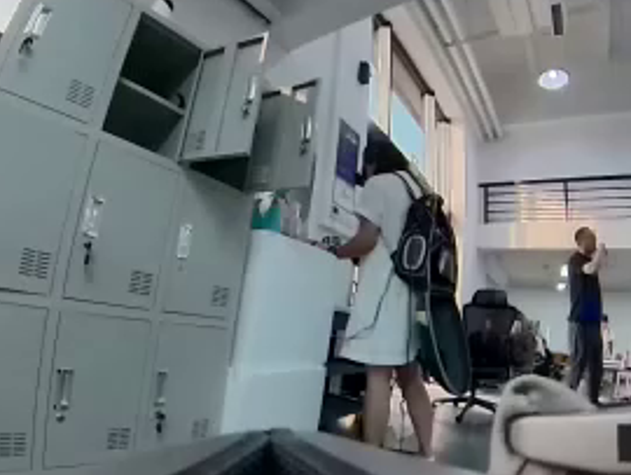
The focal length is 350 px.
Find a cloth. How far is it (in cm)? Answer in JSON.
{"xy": [379, 333], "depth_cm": 147.1}
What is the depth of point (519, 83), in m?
4.815
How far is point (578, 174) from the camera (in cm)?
470.7
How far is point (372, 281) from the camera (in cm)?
154.8
